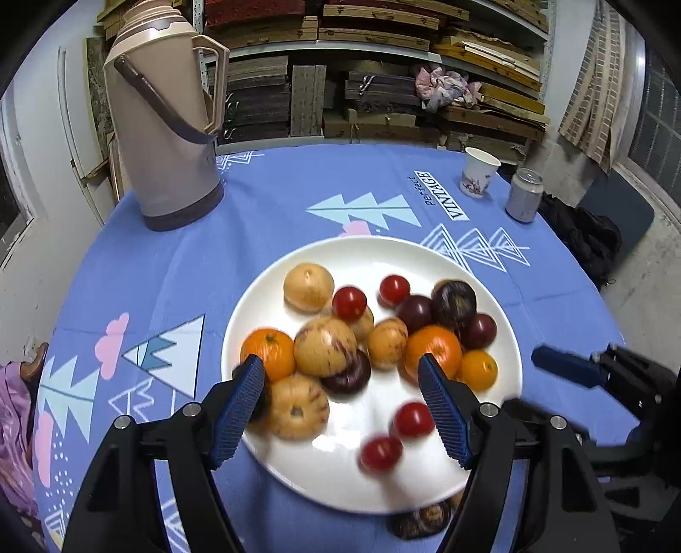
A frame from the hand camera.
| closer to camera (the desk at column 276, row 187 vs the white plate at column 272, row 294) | The white plate. |
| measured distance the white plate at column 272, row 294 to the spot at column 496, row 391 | 22.5 centimeters. |
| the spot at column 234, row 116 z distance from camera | 101.3 centimeters. |
